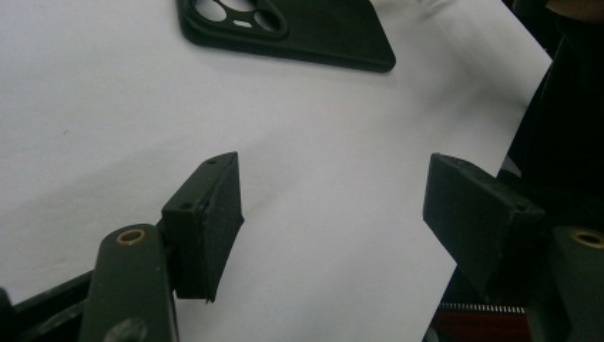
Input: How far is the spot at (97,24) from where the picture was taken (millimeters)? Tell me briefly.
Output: Roughly 152 millimeters from the viewpoint.
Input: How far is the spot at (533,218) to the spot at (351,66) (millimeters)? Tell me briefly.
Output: My estimate is 182 millimeters.
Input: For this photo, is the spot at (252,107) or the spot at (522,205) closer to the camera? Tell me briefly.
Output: The spot at (522,205), it seems.
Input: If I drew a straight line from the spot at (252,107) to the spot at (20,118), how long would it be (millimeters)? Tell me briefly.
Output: Straight line: 101 millimeters.
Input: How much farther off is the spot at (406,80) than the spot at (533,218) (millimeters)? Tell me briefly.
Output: The spot at (406,80) is 192 millimeters farther back.
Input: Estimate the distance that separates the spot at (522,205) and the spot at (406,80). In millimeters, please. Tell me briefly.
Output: Just about 212 millimeters.
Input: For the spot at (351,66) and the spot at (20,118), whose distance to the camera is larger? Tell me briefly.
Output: The spot at (351,66) sits farther back.
